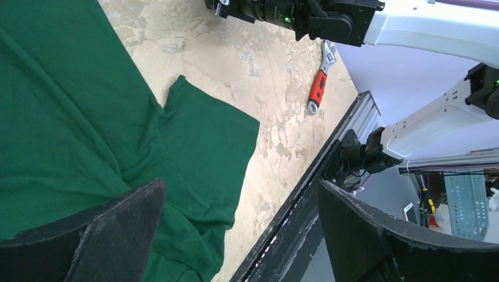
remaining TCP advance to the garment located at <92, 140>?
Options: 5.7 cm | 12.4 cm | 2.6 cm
12.4 cm
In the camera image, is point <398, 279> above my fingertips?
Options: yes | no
no
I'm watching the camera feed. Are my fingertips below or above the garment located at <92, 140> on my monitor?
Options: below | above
below
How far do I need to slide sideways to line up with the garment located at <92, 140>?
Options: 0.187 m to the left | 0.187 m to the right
0.187 m to the left
